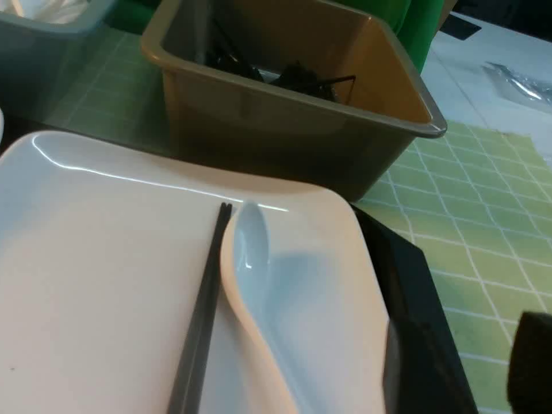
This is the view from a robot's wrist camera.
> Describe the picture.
A white spoon and black chopsticks lie on a white plate, with a brown bin behind it and a green grid-lined mat to the right.
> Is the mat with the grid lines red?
No, it's green.
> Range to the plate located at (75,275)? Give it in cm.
29.6 cm
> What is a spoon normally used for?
Scooping and eating food.
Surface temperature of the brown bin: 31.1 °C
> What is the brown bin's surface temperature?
The brown bin's surface temperature is 31.1 °C.
